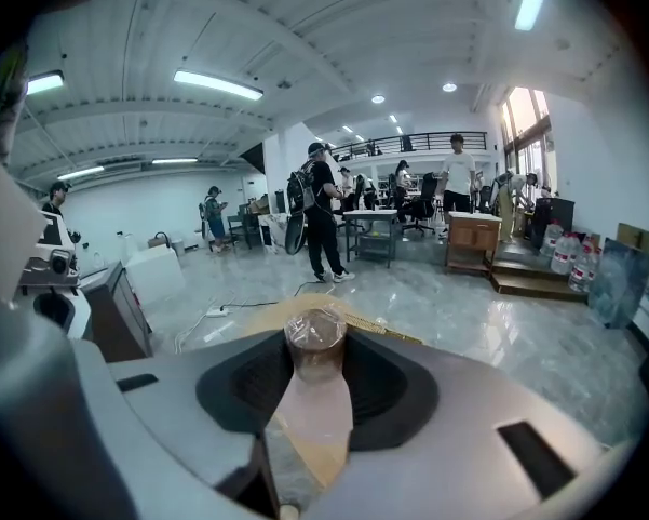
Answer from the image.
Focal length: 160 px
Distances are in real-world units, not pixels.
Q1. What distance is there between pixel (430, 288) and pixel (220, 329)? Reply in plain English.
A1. The 3D distance between pixel (430, 288) and pixel (220, 329) comes to 7.4 ft.

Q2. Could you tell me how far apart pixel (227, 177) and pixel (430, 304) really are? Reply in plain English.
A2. The distance from pixel (227, 177) to pixel (430, 304) is 23.0 ft.

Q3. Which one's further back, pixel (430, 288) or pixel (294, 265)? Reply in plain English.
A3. When pixel (430, 288) and pixel (294, 265) are compared by camera distance, the farther is pixel (294, 265).

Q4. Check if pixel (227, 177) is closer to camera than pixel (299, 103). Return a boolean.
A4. false

